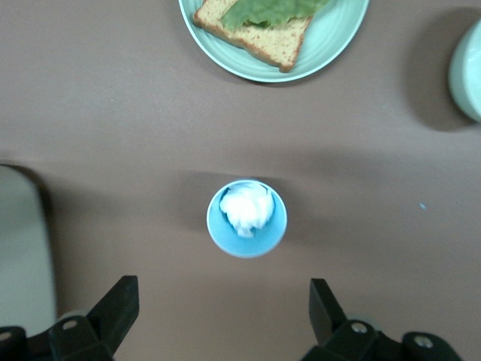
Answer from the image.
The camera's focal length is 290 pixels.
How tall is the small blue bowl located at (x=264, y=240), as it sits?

about 3.0 inches

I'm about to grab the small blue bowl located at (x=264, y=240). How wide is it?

about 3.3 inches

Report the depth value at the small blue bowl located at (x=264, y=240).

about 12.0 inches

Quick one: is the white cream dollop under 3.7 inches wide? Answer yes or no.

yes

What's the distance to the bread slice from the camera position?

about 12.0 inches

